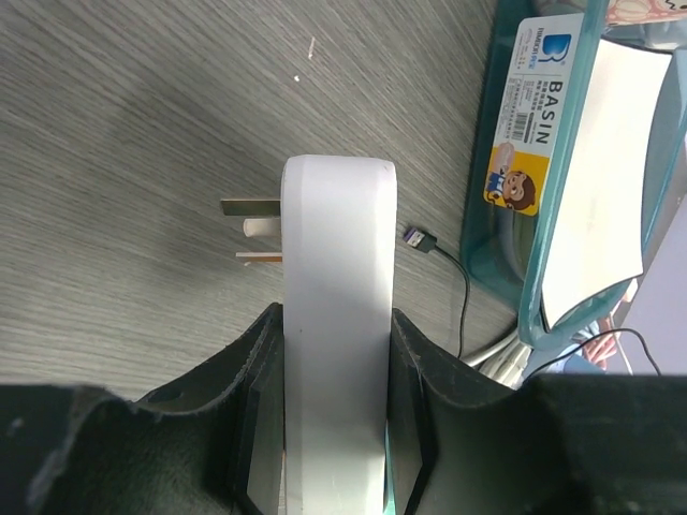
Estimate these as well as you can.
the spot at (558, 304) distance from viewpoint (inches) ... 12.8
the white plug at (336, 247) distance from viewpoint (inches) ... 4.3
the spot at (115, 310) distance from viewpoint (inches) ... 7.7
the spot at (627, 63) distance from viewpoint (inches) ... 13.7
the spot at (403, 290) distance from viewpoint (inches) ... 13.0
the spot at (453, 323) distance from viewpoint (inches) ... 15.6
